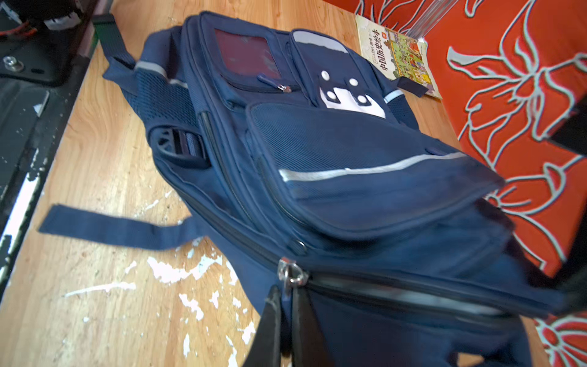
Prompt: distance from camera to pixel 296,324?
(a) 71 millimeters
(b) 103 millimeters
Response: (a) 71 millimeters

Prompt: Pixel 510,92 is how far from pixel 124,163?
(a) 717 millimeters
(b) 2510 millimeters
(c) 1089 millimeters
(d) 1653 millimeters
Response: (a) 717 millimeters

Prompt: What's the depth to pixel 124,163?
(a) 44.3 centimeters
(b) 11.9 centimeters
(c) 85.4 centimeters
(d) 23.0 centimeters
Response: (d) 23.0 centimeters

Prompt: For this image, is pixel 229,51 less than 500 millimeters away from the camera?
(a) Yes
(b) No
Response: (a) Yes

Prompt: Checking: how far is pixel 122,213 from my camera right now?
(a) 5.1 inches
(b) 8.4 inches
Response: (b) 8.4 inches

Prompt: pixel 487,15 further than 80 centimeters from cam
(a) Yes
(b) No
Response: (b) No

